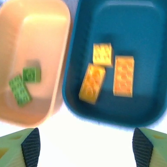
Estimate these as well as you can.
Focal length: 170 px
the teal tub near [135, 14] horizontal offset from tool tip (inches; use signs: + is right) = 3.8
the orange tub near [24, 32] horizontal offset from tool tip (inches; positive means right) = -5.5
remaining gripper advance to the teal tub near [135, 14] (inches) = 10.9
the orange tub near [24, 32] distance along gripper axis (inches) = 12.8
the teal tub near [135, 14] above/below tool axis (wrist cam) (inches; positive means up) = 1.1
